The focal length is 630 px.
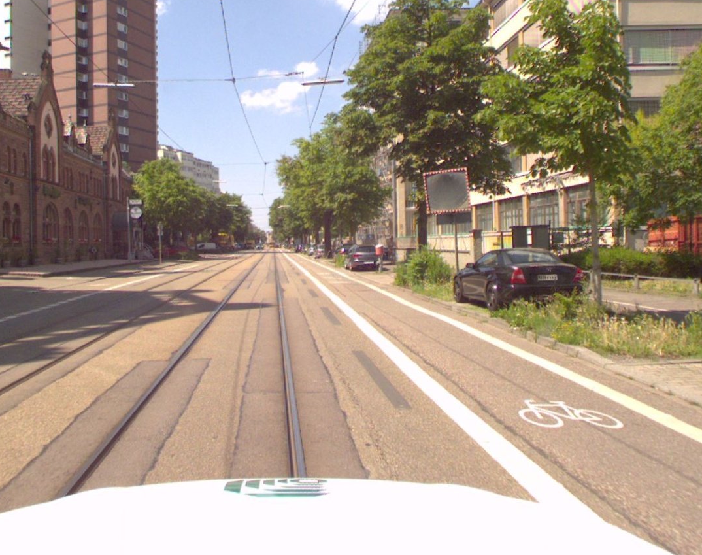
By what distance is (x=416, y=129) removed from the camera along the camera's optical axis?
804 inches

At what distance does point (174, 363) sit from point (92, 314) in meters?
6.42

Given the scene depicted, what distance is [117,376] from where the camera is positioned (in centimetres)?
721

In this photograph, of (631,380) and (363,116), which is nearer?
(631,380)

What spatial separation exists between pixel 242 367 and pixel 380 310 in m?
7.14

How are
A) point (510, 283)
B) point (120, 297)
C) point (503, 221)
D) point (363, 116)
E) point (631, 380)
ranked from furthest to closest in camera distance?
point (503, 221)
point (363, 116)
point (120, 297)
point (510, 283)
point (631, 380)

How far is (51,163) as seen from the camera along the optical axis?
130 ft

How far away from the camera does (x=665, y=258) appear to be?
823 inches

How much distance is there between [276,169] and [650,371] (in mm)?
50839

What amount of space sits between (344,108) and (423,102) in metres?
4.14

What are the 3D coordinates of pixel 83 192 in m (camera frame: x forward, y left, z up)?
(46.99, 21.11, 6.57)

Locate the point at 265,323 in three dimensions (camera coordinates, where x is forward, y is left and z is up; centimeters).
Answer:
(1198, 171, -84)

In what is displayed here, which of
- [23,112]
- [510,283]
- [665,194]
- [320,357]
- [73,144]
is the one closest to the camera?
[320,357]

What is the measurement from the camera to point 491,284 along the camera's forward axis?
44.1 feet

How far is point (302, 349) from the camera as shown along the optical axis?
895cm

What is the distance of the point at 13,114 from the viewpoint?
3564 centimetres

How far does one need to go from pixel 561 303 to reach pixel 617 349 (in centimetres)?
190

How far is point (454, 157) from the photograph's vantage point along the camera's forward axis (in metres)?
20.0

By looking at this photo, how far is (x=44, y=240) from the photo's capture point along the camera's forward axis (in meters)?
38.0

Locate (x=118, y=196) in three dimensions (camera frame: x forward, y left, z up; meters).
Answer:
(57.19, 22.23, 7.57)

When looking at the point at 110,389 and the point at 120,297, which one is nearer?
the point at 110,389

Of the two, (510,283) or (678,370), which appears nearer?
(678,370)

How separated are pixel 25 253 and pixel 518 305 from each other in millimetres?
32810
